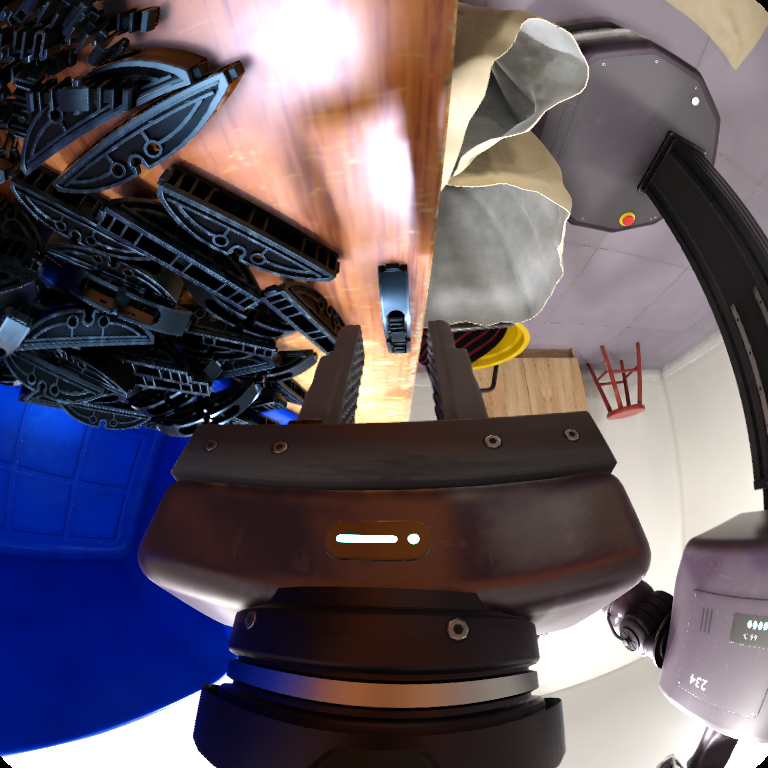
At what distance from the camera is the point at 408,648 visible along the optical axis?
0.031 meters

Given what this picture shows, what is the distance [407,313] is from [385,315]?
13 mm

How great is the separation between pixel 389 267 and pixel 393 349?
0.082m

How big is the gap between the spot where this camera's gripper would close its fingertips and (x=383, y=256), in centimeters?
4.5

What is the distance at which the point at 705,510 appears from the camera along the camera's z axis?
57.42 inches

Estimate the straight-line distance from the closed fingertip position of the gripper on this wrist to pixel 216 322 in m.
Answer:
0.124

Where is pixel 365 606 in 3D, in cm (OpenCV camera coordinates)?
(-0.3, 3.2, 3.8)

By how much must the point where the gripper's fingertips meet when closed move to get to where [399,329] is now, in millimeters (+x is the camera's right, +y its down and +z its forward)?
(4, -11, 36)

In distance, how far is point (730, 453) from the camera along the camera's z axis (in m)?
1.296

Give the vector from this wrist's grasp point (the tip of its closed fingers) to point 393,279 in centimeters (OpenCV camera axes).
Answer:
(-0.1, -3.3, 0.4)

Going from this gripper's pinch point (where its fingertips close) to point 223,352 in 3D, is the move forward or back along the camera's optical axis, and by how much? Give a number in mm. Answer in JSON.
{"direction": "forward", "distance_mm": 50}

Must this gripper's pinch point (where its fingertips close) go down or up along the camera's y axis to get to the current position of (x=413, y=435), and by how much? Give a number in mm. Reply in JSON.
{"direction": "down", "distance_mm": 35}

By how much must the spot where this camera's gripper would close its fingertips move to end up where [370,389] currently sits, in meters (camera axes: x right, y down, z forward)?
(-0.021, 0.029, 0.195)

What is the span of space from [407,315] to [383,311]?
14 millimetres

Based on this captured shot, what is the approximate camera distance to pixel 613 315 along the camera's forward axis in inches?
56.70

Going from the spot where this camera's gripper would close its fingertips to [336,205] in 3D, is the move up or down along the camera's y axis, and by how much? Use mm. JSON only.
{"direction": "up", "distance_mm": 56}

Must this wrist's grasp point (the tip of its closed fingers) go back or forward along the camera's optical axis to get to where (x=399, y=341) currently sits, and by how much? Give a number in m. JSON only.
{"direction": "forward", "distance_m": 0.046}

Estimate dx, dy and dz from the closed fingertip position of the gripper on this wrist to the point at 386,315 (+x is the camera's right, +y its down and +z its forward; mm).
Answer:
(-4, -16, 18)

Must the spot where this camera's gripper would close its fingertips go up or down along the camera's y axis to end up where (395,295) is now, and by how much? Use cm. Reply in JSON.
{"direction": "up", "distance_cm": 2.6}

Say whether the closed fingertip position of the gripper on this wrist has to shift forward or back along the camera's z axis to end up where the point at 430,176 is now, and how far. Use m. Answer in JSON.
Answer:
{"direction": "back", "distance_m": 0.051}
